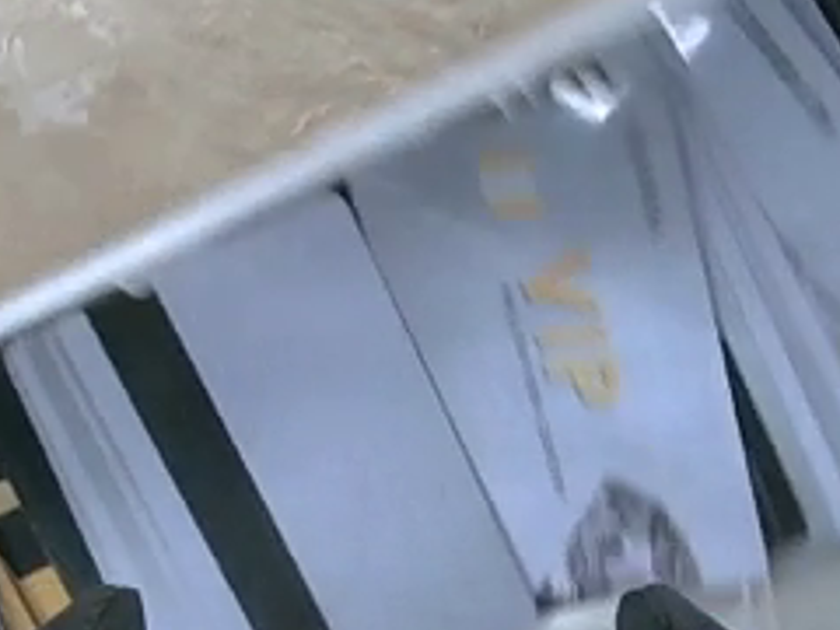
- required jaw opening for the grey VIP card at pixel 533,250 (cm): 4.9
- the grey VIP card at pixel 533,250 camera distance (cm): 23.6
- max dimension of the grey VIP card at pixel 533,250 (cm): 8.7
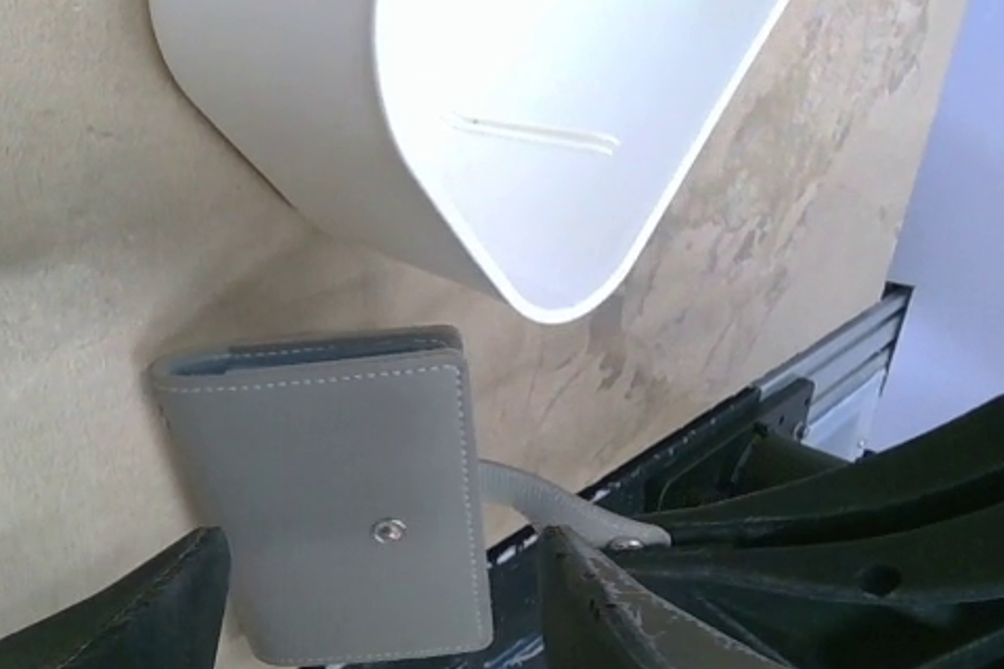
- required jaw opening for the card holder at pixel 325,449 (cm): 7.5
- the card holder at pixel 325,449 camera distance (cm): 20.5
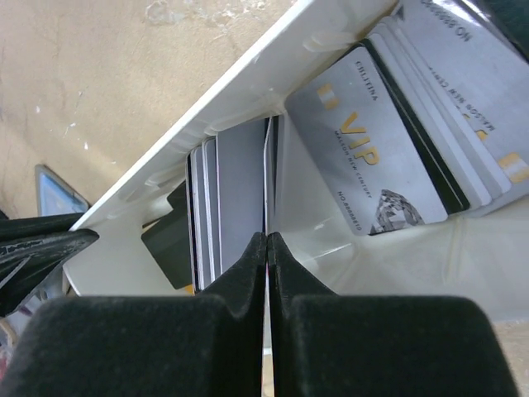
- the white-grey card at pixel 240,144 camera distance (cm): 16.0
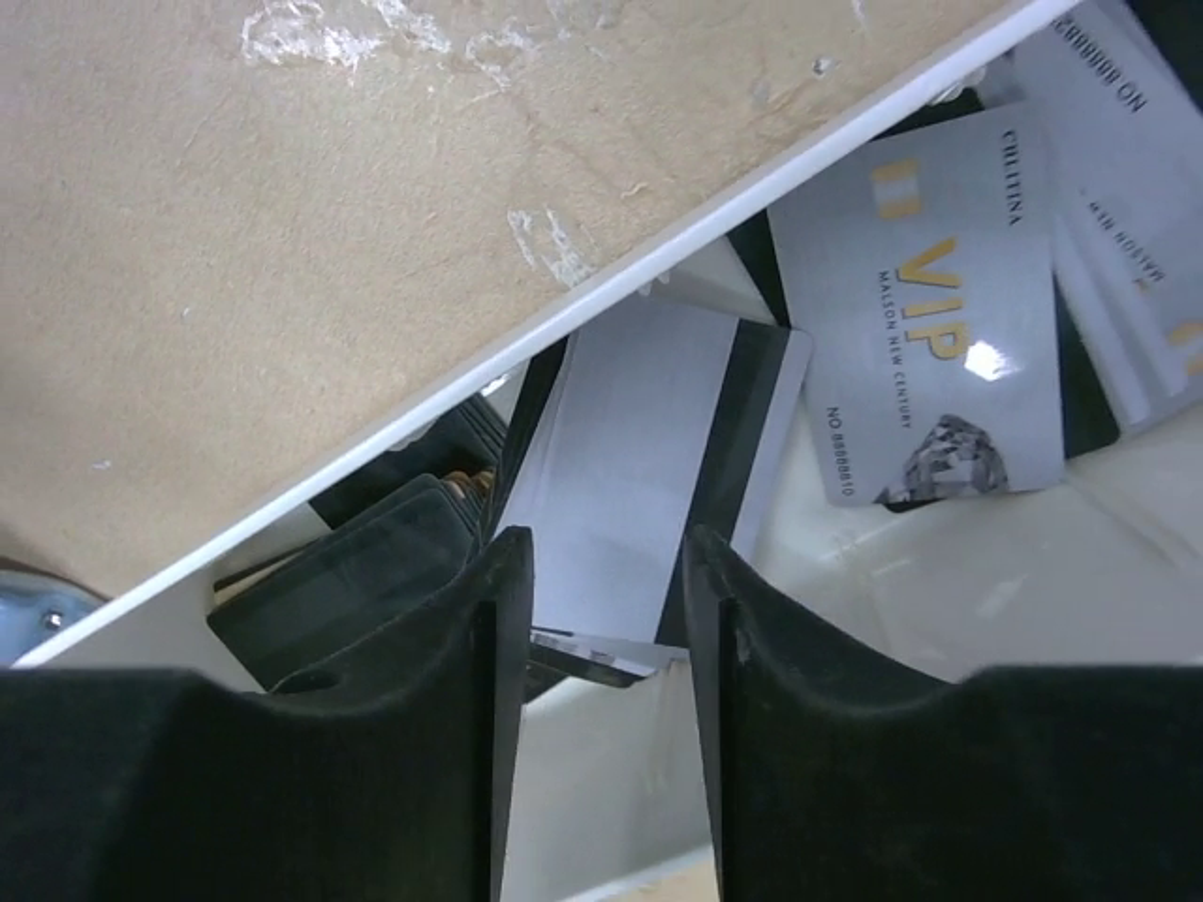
- the white-grey card at pixel 912,248 camera distance (cm): 15.9
